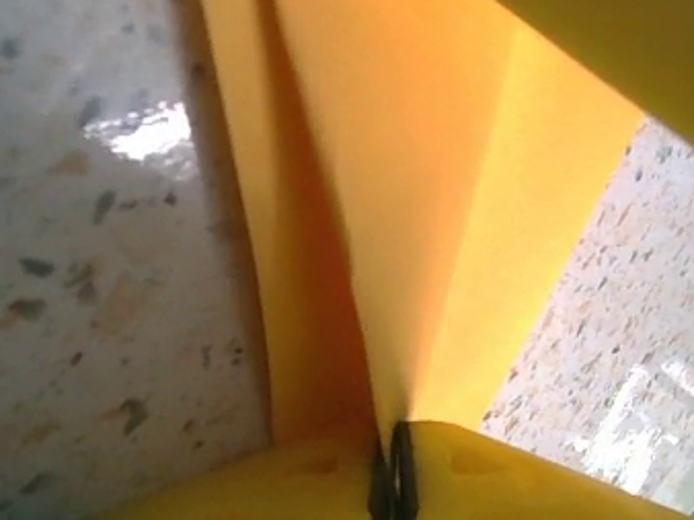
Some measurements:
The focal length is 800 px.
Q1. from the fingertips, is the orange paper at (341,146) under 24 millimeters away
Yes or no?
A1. no

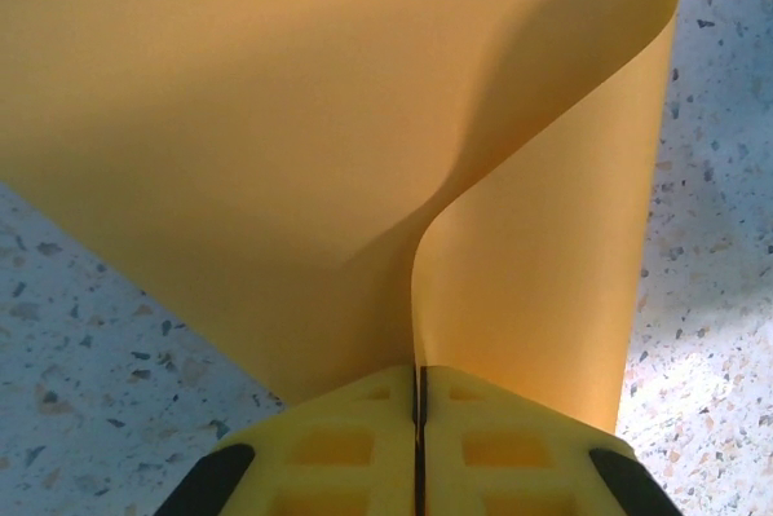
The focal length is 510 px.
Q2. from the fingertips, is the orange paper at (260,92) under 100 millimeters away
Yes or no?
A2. yes

